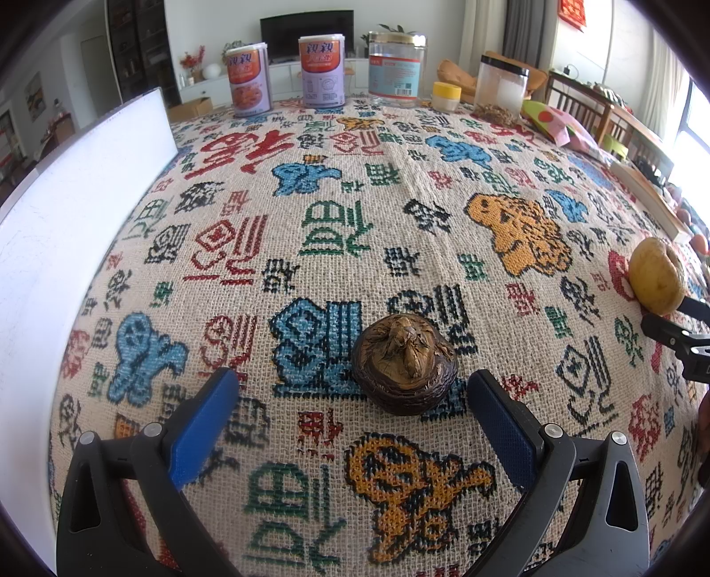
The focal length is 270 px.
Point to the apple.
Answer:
(657,275)

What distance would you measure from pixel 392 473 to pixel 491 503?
0.151ft

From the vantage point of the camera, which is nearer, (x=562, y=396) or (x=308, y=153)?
(x=562, y=396)

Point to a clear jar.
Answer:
(396, 66)

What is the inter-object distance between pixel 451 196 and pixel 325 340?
14.9 centimetres

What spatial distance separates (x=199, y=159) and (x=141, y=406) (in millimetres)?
266

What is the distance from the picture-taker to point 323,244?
16.1 cm

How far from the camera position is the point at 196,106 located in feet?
5.781

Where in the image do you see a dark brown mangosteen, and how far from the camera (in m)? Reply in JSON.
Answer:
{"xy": [405, 365], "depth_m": 0.091}

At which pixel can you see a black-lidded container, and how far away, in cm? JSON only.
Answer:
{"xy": [501, 89], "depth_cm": 29.8}

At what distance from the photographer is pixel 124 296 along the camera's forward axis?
0.138 meters

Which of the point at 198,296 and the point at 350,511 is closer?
the point at 350,511

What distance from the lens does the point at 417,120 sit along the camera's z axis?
30.4cm

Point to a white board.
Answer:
[75, 213]

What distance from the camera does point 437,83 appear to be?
1.062 feet

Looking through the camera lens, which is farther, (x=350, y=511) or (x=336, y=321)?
(x=336, y=321)

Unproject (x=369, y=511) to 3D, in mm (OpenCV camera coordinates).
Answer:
(7, 82, 79)

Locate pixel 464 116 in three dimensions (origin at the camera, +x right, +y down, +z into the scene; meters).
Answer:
(0.178, -0.278, 0.339)

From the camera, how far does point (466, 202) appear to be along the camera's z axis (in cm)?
19.0

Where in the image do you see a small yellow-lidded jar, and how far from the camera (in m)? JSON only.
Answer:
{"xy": [447, 96], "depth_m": 0.326}

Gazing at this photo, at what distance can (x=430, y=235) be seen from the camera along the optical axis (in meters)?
0.166

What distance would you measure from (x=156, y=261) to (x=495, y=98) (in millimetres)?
502

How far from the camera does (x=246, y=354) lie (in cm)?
11.9
